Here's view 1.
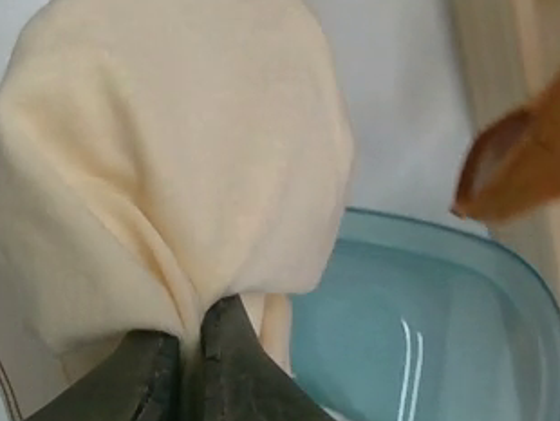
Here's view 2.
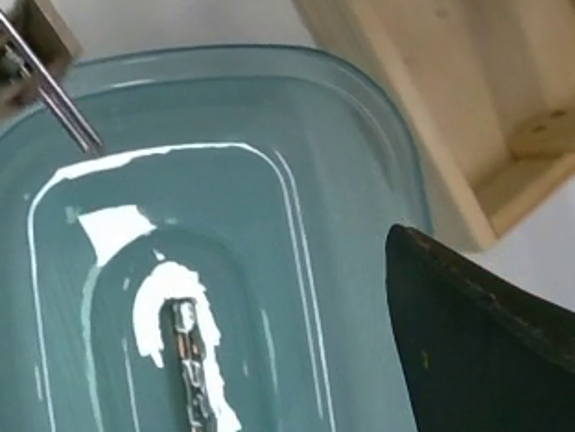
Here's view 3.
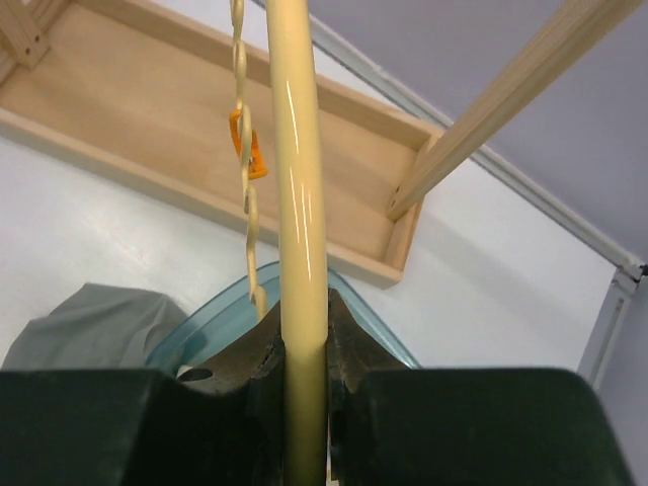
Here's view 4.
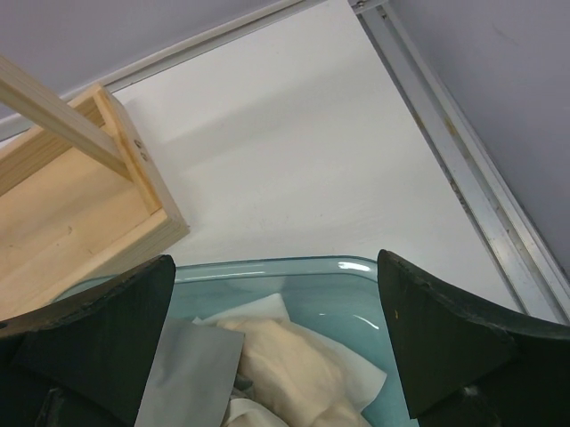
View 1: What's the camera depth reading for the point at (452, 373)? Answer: 43.5cm
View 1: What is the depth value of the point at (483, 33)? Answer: 40.4cm
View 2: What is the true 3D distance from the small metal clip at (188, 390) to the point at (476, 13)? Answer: 33.4cm
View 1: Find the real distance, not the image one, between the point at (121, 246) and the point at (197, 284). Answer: 1.6cm
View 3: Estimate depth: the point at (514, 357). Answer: 53.9cm
